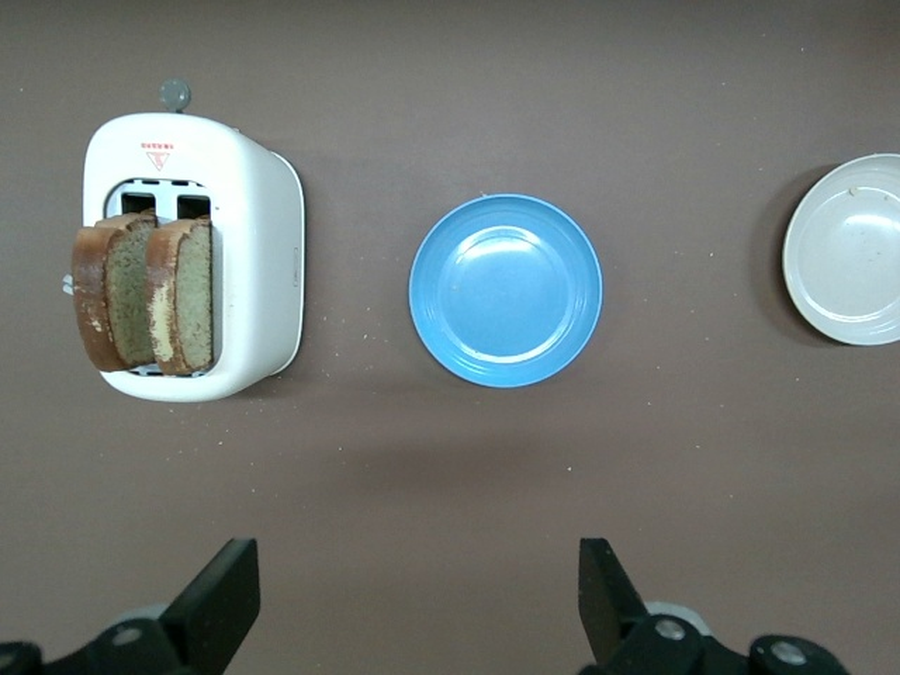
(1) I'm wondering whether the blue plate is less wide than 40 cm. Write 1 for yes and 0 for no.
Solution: 1
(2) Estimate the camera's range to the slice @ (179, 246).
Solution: 35.2 cm
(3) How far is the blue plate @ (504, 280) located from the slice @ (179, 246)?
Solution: 32.2 cm
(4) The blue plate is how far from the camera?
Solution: 57.6 cm
